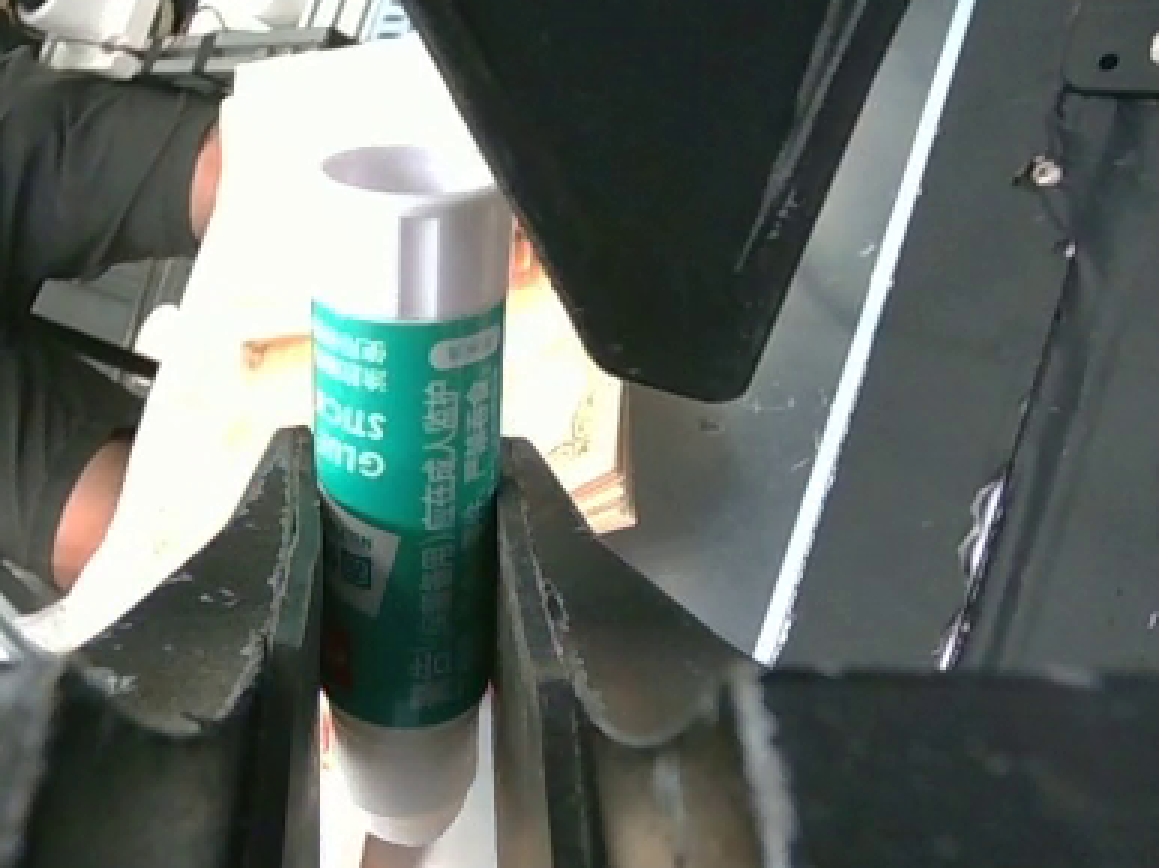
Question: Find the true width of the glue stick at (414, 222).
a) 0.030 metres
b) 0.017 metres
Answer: b

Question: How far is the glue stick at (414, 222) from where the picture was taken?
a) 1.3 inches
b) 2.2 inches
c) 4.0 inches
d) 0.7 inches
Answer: c

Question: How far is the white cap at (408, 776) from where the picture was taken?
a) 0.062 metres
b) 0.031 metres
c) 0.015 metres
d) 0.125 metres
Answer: d

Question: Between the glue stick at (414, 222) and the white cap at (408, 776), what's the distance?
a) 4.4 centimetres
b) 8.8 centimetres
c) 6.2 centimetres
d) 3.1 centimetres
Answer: c

